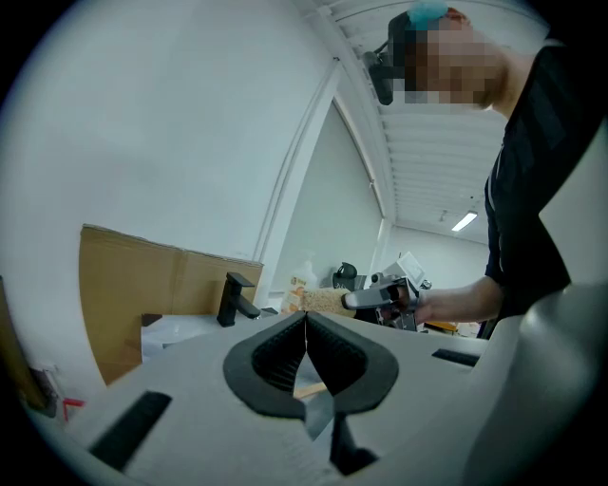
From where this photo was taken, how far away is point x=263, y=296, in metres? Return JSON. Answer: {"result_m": 0.617}
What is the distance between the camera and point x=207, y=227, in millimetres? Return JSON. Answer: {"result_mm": 419}
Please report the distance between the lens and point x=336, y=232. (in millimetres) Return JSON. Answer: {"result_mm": 1683}
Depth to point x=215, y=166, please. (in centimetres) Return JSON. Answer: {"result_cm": 39.7}
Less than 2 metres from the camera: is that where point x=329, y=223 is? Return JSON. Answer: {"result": true}
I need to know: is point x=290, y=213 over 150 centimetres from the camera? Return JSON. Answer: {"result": false}
